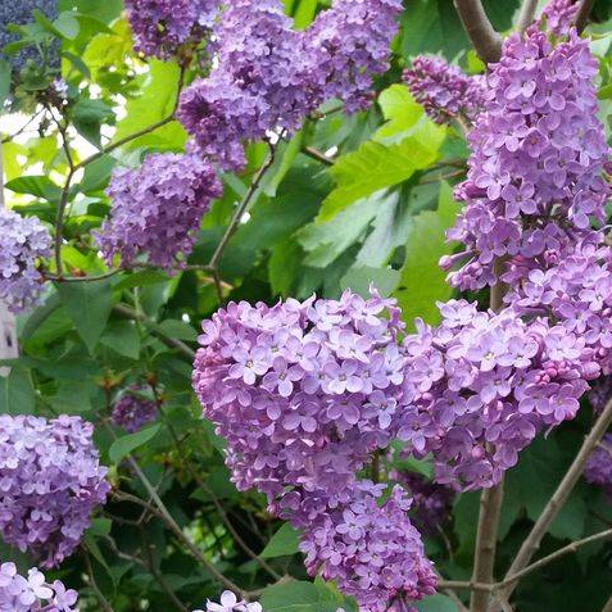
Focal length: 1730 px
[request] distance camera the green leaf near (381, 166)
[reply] 50 in
